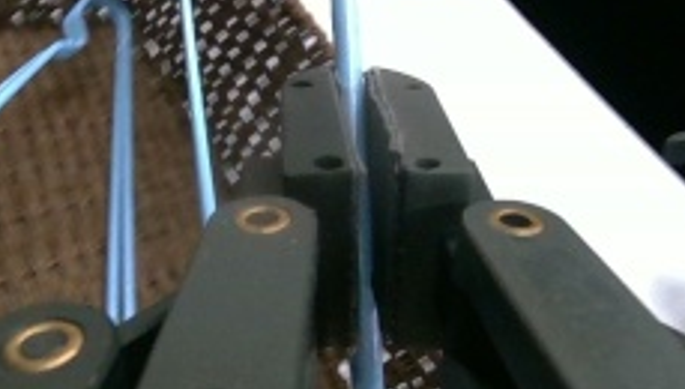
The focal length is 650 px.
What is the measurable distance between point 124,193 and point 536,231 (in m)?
0.28

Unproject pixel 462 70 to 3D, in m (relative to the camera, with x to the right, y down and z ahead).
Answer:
(0.111, -0.116, 0.609)

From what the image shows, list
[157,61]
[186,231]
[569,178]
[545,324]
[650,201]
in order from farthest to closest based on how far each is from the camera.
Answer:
1. [650,201]
2. [569,178]
3. [157,61]
4. [186,231]
5. [545,324]

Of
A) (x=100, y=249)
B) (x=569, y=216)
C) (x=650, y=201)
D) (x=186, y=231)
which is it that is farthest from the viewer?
(x=650, y=201)

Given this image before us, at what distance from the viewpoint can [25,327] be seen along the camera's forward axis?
0.206 ft

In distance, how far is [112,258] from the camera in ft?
0.97

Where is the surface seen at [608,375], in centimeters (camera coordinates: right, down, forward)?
(2.3, 1.5, 5.7)

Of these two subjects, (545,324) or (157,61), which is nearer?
(545,324)

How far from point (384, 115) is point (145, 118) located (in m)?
0.29

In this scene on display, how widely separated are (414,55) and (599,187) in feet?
0.68

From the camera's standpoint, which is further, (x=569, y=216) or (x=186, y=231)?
(x=569, y=216)

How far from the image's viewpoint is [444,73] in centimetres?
59.1

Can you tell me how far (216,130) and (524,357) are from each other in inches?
12.17

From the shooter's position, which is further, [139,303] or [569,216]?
[569,216]

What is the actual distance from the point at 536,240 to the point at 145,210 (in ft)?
0.91

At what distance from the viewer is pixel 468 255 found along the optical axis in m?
0.08

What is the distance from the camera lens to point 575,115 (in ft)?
2.22

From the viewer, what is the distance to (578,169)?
0.60m

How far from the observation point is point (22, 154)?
1.011 ft

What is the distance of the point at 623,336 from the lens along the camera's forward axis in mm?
61

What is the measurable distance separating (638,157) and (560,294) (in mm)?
684

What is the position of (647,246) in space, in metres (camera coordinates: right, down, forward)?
(0.264, 0.045, 0.575)

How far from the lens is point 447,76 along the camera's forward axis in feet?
1.94
